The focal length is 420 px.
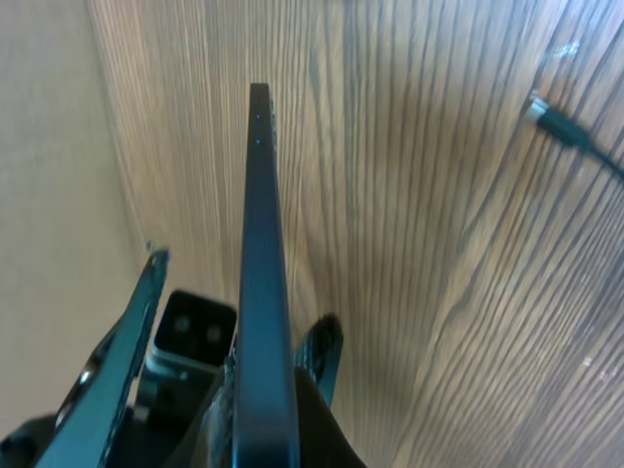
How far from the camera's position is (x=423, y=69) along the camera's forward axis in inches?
9.27

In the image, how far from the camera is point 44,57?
14.40 inches

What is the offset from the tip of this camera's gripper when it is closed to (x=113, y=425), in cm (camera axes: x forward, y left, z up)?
(3.3, 5.4, -2.6)

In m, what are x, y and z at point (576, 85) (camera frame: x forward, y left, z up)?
(0.201, -0.120, 0.068)

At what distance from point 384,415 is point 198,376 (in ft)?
0.731

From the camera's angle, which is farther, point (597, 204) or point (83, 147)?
point (83, 147)

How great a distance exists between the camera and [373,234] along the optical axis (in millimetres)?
303

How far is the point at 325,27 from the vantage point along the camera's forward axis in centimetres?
25.7

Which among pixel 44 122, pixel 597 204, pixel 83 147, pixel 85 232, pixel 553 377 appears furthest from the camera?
pixel 85 232

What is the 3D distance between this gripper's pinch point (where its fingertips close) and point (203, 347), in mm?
146

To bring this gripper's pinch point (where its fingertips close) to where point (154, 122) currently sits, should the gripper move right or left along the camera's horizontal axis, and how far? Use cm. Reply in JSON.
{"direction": "left", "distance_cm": 14.6}

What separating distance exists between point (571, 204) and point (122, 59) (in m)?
0.381

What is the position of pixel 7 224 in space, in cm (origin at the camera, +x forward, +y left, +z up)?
(39.2, 30.2, 1.0)

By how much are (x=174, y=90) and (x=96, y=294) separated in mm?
292

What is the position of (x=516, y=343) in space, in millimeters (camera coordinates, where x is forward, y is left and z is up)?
(275, -128, -69)

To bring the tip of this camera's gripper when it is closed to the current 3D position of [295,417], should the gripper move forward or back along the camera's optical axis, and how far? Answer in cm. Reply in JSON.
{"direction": "back", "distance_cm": 2.8}

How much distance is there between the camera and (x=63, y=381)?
51.5 centimetres

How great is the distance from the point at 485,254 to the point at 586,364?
0.275 feet

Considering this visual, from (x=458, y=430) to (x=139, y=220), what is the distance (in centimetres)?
39.7

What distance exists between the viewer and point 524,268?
0.825ft

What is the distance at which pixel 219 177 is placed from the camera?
14.80 inches

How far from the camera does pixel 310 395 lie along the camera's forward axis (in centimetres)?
7.7

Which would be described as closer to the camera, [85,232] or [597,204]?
[597,204]

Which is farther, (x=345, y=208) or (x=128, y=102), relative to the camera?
(x=128, y=102)

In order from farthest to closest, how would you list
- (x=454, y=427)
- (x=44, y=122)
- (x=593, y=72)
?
1. (x=44, y=122)
2. (x=454, y=427)
3. (x=593, y=72)

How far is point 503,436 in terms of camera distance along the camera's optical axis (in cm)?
31.3

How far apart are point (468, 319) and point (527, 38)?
170 millimetres
